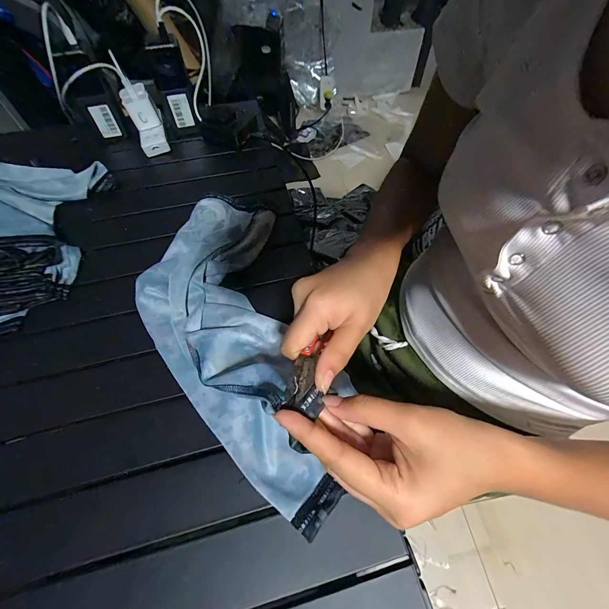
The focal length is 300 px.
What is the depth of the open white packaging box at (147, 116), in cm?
49.8
